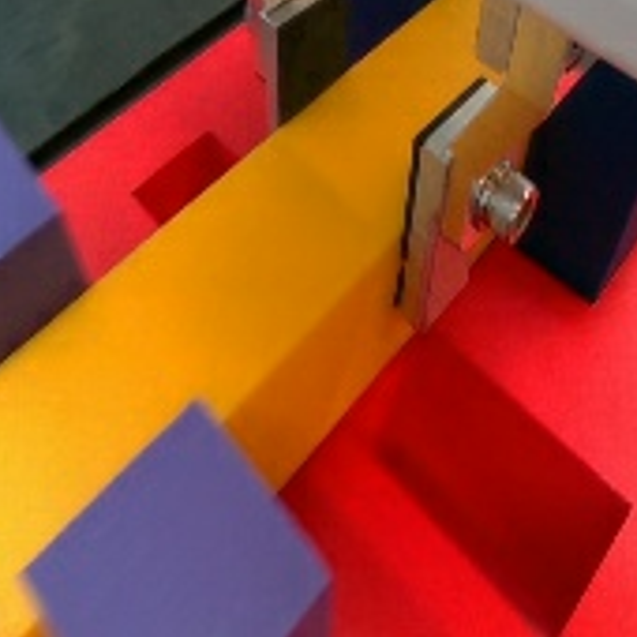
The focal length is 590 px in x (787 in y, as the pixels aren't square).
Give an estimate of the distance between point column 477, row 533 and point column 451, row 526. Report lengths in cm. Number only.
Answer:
0.8
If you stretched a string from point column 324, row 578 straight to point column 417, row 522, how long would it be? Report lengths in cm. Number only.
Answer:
6.1
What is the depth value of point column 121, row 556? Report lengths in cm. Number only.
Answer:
8.4
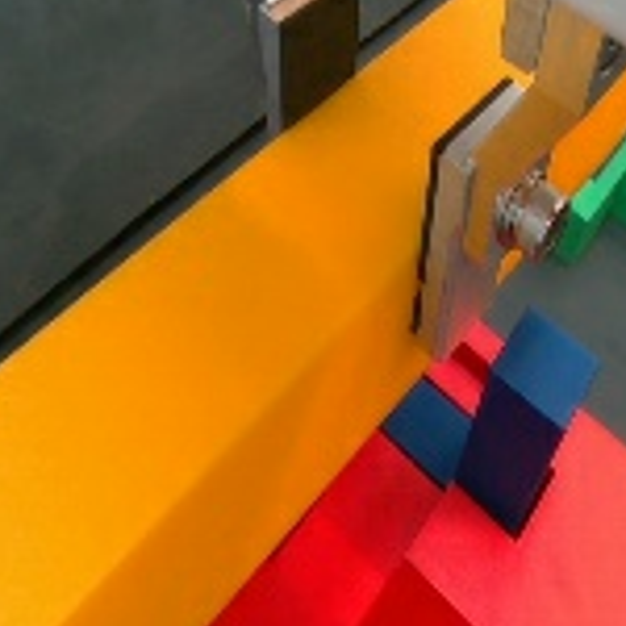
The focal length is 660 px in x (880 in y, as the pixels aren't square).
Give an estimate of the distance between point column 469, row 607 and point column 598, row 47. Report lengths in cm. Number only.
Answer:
18.5
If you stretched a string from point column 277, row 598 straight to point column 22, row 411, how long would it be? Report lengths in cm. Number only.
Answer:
16.2
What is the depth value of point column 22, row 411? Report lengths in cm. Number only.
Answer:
10.5
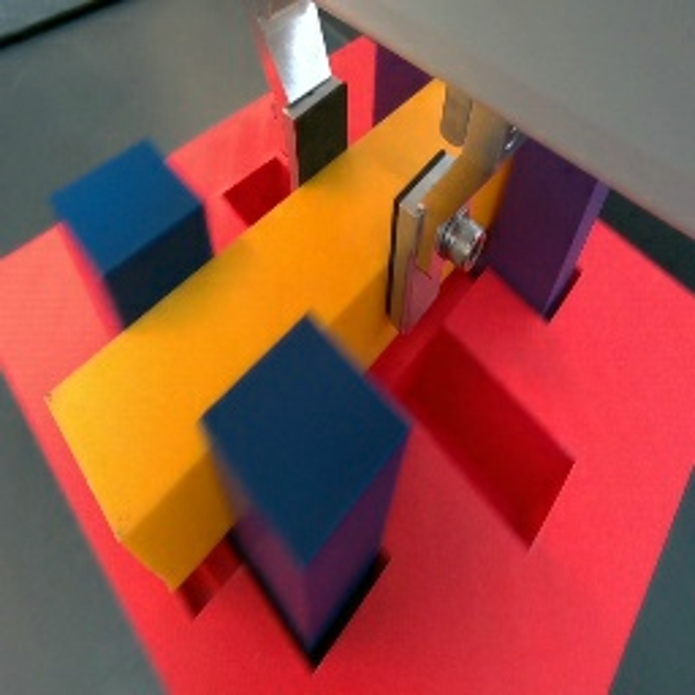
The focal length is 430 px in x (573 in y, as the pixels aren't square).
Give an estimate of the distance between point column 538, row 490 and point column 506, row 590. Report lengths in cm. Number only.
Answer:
5.3
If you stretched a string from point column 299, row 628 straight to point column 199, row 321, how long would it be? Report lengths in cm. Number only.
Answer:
6.7
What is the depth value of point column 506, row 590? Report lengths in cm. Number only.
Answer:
13.1
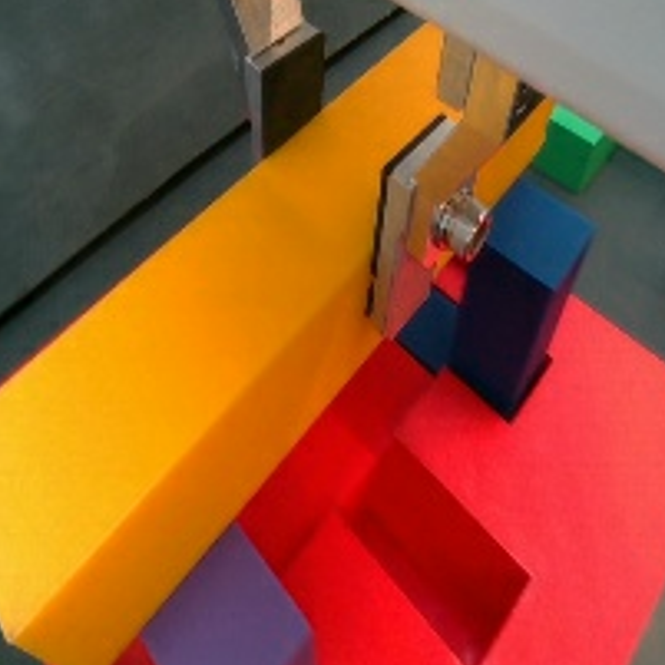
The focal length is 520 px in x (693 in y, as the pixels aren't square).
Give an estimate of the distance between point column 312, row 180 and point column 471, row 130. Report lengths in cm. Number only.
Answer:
4.2
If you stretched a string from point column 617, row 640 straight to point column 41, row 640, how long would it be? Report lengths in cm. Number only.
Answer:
16.9
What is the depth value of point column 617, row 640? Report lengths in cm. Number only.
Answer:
16.9
